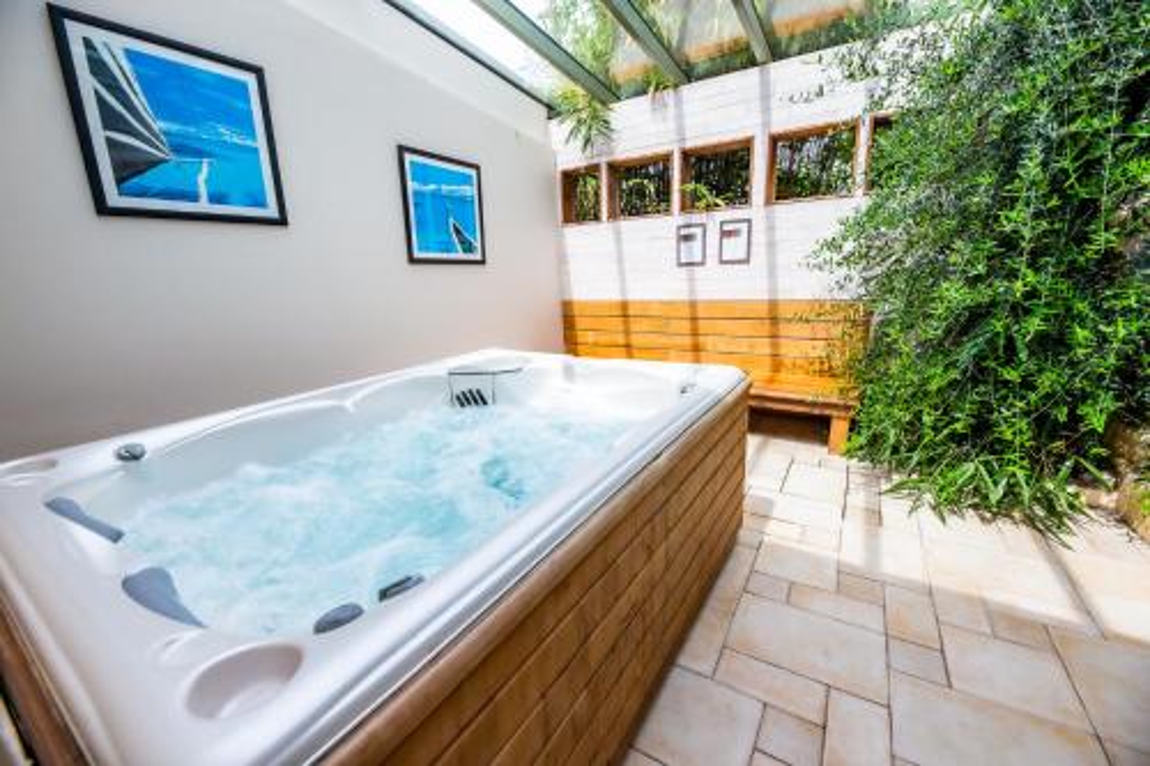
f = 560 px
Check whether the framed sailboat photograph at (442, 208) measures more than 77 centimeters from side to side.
No.
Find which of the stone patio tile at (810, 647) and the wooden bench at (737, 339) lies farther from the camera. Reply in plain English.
Probably the wooden bench.
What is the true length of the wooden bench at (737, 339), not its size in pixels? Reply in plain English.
Around 168 centimeters, longest side.
